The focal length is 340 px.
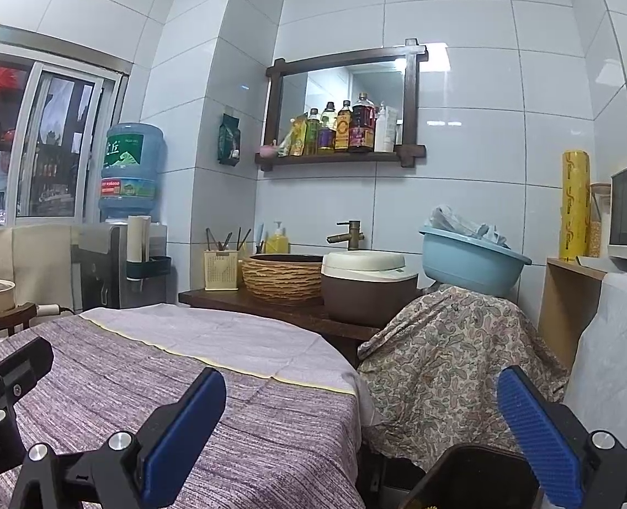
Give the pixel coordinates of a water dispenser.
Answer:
(112, 269)

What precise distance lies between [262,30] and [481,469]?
6.384 ft

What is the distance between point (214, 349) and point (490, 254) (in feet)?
2.301

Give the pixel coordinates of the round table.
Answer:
(229, 412)

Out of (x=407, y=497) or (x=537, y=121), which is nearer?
(x=407, y=497)

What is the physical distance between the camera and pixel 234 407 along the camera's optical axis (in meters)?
0.443

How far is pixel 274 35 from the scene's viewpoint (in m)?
1.545

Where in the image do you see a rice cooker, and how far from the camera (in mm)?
(366,282), 861 mm

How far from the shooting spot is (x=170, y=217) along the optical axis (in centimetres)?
134.9

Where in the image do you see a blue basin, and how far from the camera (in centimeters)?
(472, 261), 81.7 centimeters

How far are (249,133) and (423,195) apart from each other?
33.55 inches

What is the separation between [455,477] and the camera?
0.542 m

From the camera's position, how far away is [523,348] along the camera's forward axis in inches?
27.72

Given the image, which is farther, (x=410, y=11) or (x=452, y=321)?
(x=410, y=11)

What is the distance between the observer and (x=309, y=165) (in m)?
1.490

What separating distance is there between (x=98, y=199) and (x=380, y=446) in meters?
1.421

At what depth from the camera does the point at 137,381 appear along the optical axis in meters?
0.481

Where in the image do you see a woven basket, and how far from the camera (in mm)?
[284, 277], 1059 mm

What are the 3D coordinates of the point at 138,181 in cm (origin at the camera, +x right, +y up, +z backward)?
(-71.9, 29.8, -123.4)

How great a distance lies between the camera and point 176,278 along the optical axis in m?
1.344

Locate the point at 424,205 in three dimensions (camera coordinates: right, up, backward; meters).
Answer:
(0.425, 0.192, -1.260)

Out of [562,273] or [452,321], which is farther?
[562,273]

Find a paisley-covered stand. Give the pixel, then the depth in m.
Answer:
(449, 357), 0.774 m
